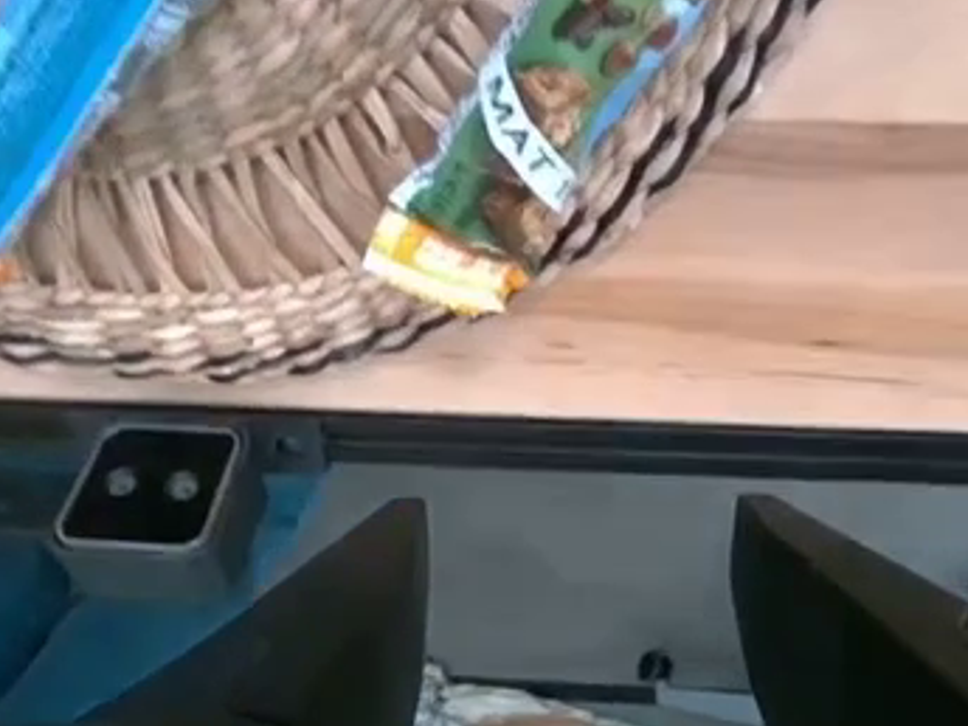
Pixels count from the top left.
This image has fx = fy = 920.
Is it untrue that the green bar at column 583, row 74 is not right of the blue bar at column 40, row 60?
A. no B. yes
B. yes
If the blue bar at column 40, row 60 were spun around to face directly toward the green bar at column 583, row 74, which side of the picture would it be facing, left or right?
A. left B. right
B. right
